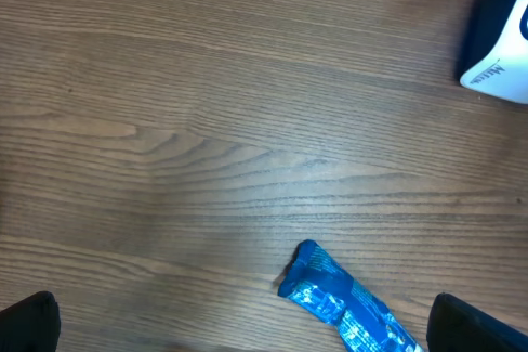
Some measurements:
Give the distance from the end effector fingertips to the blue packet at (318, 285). about 22.9 centimetres
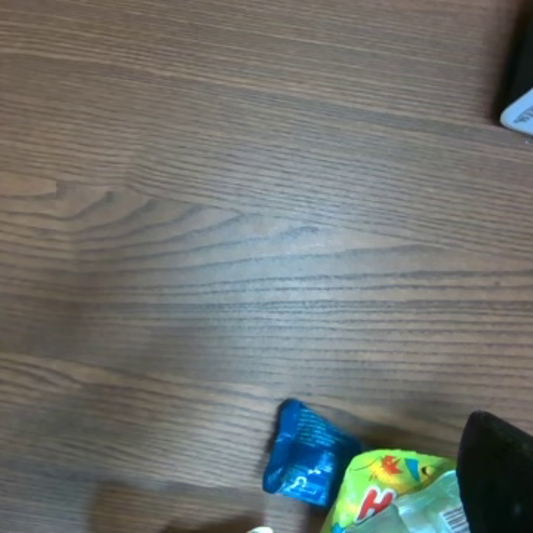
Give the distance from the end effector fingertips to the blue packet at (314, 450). about 24.4 centimetres
